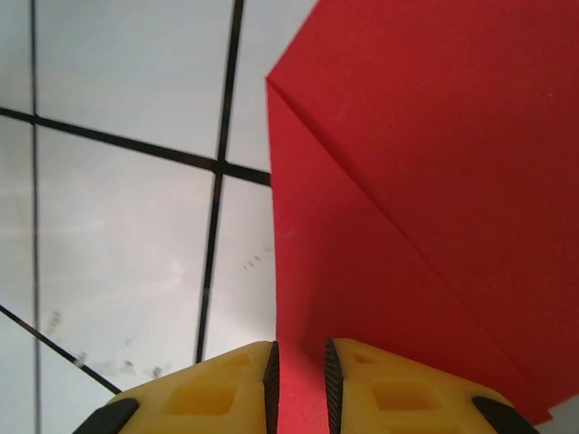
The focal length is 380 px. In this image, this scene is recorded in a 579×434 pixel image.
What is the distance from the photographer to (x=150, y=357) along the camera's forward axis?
139 millimetres

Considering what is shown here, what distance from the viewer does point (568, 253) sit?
69 millimetres

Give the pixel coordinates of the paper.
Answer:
(439, 177)

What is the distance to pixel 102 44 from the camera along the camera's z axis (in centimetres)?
12.9

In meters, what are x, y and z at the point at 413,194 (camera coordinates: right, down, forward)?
(0.027, -0.005, 0.081)

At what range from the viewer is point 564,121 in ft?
0.220

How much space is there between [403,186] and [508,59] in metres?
0.031

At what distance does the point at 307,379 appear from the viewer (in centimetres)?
10.1

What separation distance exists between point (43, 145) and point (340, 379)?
15.2cm

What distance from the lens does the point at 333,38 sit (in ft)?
0.287

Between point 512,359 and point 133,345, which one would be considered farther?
point 133,345

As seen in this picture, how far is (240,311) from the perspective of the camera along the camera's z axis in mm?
114

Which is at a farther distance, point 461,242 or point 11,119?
point 11,119

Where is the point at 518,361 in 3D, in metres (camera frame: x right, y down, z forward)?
(0.046, 0.029, 0.075)

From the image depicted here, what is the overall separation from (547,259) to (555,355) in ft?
0.063

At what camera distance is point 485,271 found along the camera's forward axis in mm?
76

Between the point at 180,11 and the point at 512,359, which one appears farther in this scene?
the point at 180,11

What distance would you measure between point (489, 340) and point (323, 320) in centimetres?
3.8
